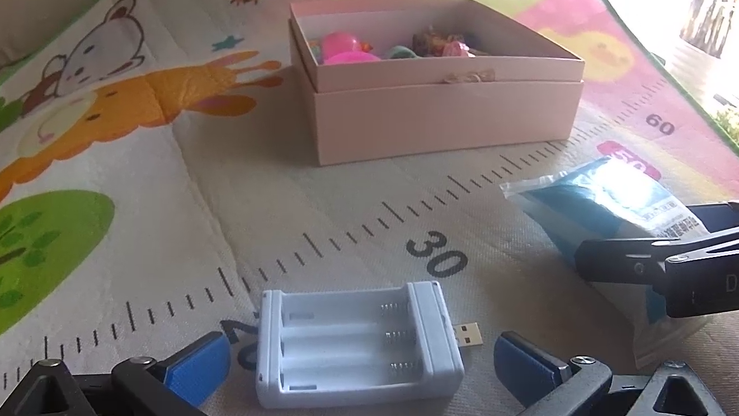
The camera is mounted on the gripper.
Okay, and how long is the white battery holder in inches? Return JSON. -> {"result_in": 2.8}
camera to the white battery holder distance pls
Measure in inches. Return JSON. -> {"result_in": 5.8}
How wide is the white battery holder from the gripper's point of view in inches? Return JSON. -> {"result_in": 1.7}
